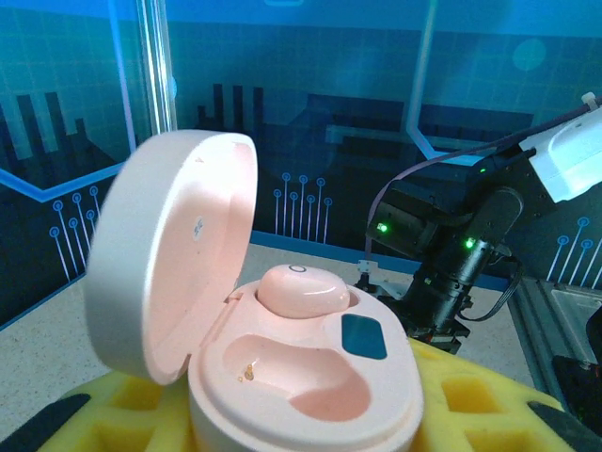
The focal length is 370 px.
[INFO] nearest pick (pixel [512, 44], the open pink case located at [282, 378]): The open pink case located at [282, 378]
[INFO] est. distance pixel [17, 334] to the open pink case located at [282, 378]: 58.8 cm
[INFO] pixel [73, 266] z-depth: 63.6 cm
